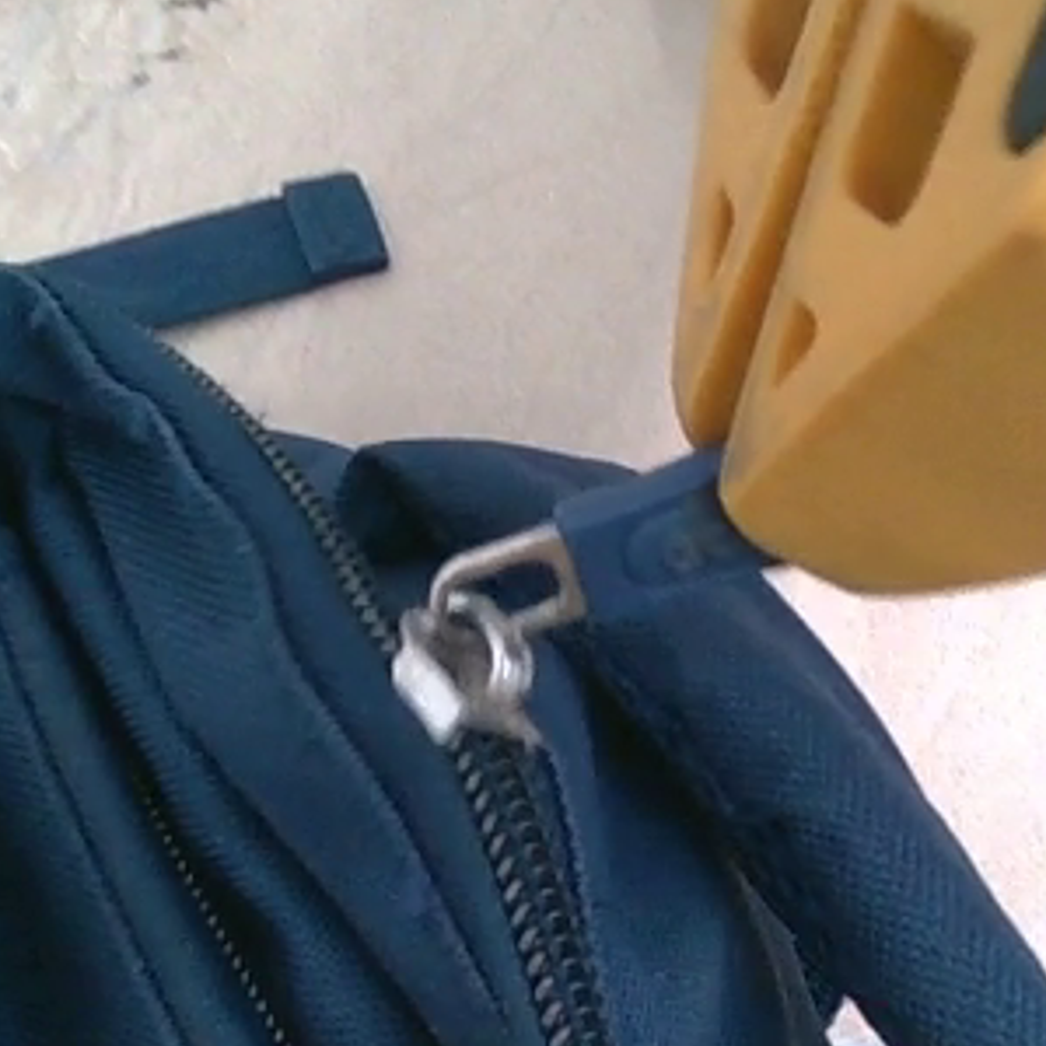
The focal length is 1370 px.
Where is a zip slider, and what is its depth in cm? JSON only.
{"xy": [652, 536], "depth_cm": 9.4}
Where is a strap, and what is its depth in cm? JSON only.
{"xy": [285, 246], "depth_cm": 25.2}
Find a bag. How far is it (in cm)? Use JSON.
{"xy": [15, 939], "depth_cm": 12.7}
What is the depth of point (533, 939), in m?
0.087
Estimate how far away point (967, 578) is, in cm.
9.2
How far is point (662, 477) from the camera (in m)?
0.095
